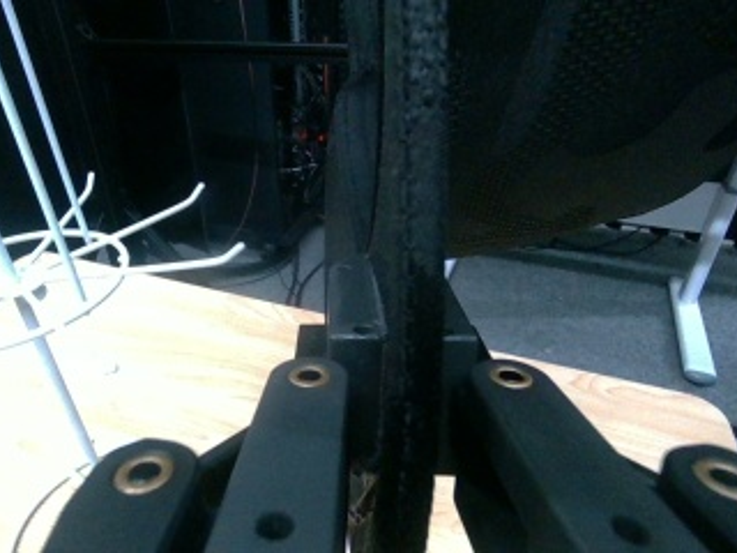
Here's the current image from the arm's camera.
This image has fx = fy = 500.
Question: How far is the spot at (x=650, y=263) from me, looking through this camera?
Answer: 186 centimeters.

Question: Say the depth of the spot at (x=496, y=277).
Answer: 176 centimeters.

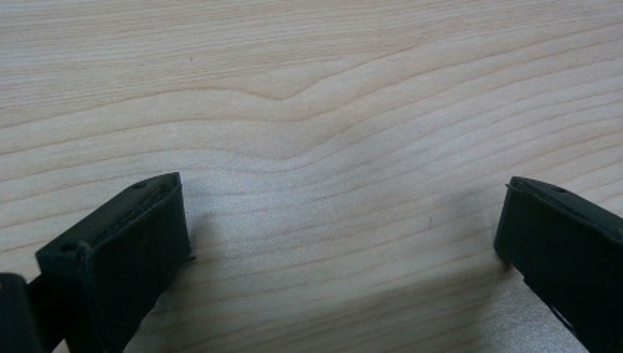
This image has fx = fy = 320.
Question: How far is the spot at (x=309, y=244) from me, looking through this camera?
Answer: 10 centimeters.

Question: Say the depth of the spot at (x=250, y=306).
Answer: 10 centimeters.

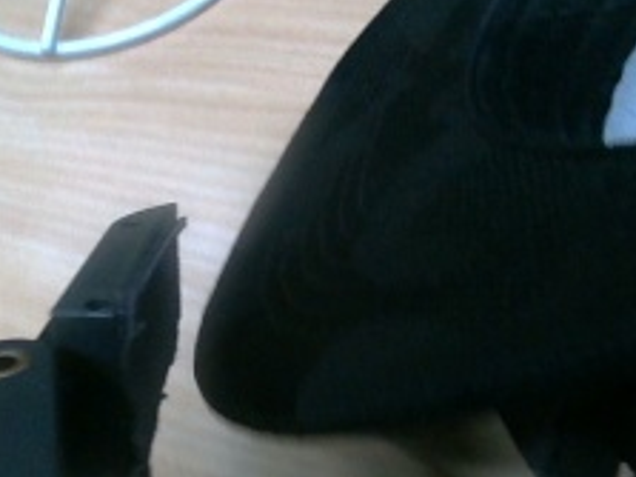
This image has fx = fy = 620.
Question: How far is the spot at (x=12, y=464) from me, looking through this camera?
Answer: 5 centimeters.

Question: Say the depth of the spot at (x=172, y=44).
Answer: 23 centimeters.

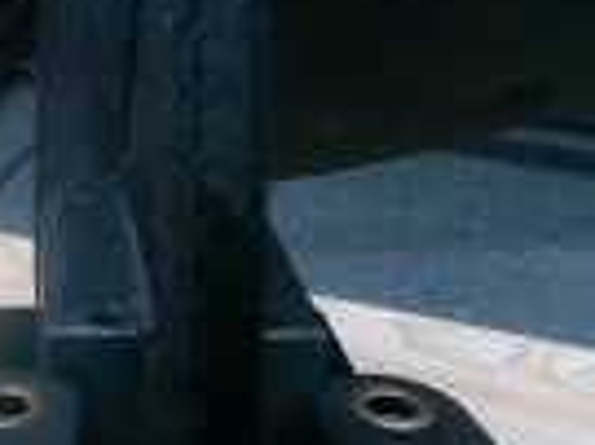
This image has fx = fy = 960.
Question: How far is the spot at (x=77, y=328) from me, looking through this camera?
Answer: 8 centimeters.

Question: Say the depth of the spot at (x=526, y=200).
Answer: 180 centimeters.

